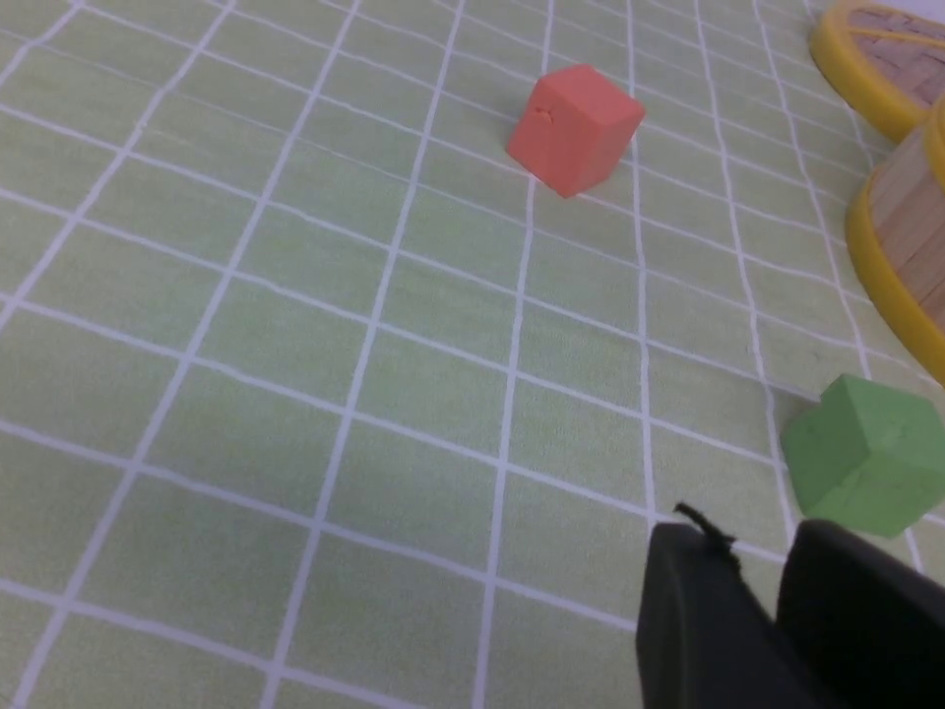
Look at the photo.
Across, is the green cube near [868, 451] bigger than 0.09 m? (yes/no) no
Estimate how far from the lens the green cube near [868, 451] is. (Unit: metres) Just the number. 0.281
